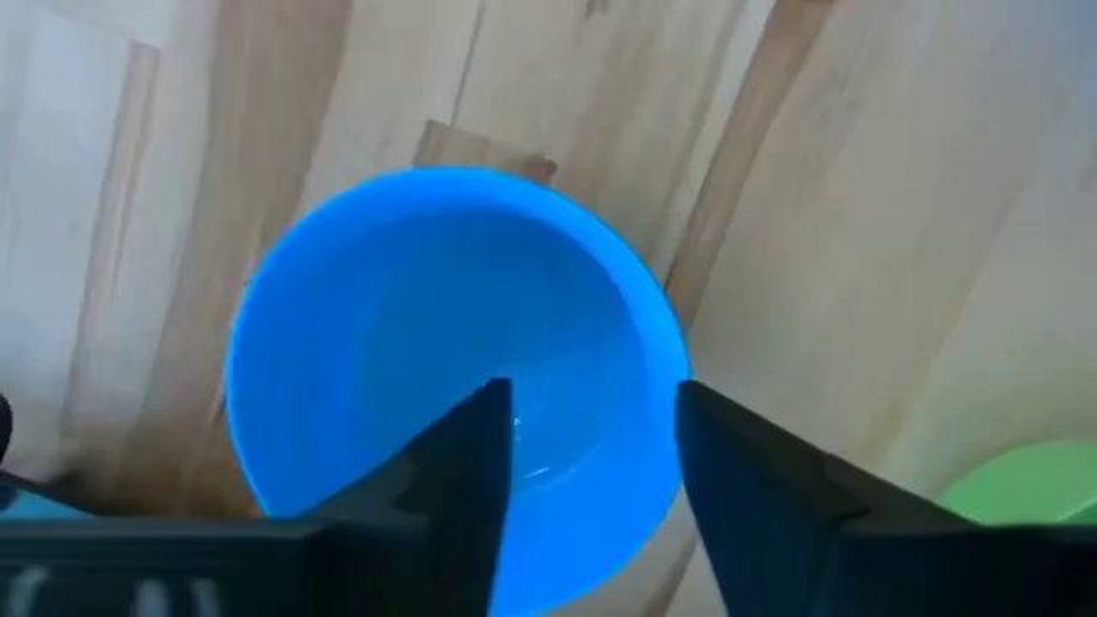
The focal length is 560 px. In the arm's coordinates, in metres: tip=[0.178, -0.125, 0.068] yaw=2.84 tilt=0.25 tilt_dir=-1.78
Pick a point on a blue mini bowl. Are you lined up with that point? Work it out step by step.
Blue mini bowl: pixel (456, 350)
Going straight down, the gripper lands at: (591, 362)
Error right in the image: about -0.040 m
Error up in the image: about 0.003 m
Image right, in the arm's axes = (cos(yaw), sin(yaw)) = (cos(2.84), sin(2.84)) = (-0.955, 0.297)
Image up, in the arm's axes = (-sin(yaw), cos(yaw)) = (-0.297, -0.955)
Move = error right * image right + error up * image up = -0.040 * (-0.955, 0.297) + 0.003 * (-0.297, -0.955) = (0.037, -0.015) m
Goal = tip + move = (0.178, -0.125) + (0.037, -0.015) = (0.215, -0.140) m
Length of the move = sqrt(0.037^2 + (-0.015)^2) = 0.040 m
Lined up (within 0.02 m)? 0.040 >= 0.02, so no
